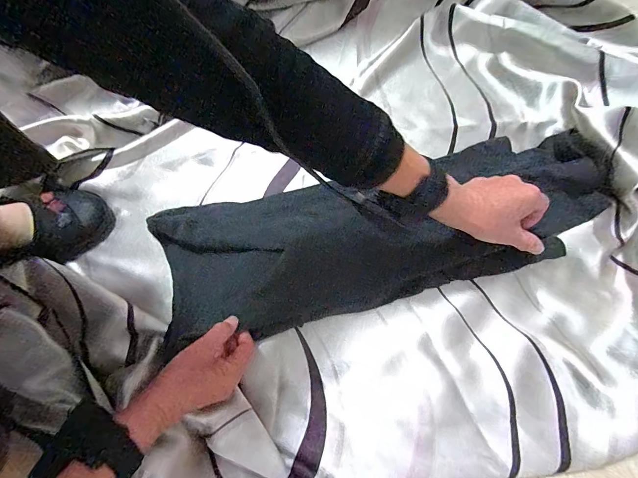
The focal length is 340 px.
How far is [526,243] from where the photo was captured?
0.385m

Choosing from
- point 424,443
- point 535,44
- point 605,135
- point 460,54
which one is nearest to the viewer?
point 424,443

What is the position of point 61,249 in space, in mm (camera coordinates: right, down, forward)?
(-355, 14, 466)

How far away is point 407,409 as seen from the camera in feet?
1.301

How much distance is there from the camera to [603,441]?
37.2 centimetres

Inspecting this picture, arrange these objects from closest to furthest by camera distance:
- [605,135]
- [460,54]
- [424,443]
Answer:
[424,443], [605,135], [460,54]

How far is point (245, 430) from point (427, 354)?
0.759 ft

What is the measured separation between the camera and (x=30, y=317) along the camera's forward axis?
0.403 meters

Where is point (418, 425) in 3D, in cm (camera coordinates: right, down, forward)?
(11.5, 21.4, 39.0)

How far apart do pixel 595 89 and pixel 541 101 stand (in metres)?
0.077

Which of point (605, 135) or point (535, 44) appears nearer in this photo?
point (605, 135)

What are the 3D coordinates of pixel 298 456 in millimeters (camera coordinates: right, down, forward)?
(-23, 245, 381)

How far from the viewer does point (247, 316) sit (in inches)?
17.41

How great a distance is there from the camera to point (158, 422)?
0.310 m

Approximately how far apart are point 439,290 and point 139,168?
0.475 meters

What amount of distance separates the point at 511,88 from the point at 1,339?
75.7 cm

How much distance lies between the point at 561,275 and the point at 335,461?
1.195 feet

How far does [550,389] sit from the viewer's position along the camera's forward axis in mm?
399

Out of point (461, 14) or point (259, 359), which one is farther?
point (461, 14)

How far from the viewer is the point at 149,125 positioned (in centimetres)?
52.4

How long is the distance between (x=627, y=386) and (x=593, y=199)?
22.7cm

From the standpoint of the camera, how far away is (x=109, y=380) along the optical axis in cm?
38.2
